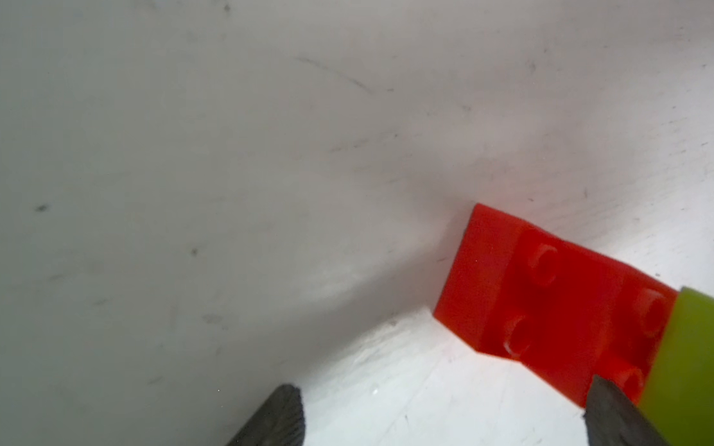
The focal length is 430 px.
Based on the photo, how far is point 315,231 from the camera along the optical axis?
0.098m

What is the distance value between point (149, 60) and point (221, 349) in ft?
0.173

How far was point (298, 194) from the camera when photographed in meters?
0.094

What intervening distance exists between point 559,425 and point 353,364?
88 mm

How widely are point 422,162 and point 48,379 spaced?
0.251 feet

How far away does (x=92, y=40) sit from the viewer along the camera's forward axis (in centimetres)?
7.6

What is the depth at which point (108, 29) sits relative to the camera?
7.6 cm

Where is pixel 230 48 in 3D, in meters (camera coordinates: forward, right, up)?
(0.082, -0.022, 0.030)

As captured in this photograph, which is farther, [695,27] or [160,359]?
[695,27]

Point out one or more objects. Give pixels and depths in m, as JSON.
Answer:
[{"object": "red brick", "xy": [544, 300], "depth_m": 0.099}]

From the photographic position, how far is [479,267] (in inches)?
4.12

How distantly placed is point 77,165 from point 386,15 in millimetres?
61

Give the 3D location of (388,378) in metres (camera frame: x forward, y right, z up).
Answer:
(0.114, 0.009, -0.036)

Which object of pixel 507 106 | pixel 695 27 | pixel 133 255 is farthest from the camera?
pixel 695 27

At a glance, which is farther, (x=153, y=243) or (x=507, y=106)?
(x=507, y=106)

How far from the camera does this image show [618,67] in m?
0.120

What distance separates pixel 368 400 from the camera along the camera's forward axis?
114 millimetres

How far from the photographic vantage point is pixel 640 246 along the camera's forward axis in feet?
0.476
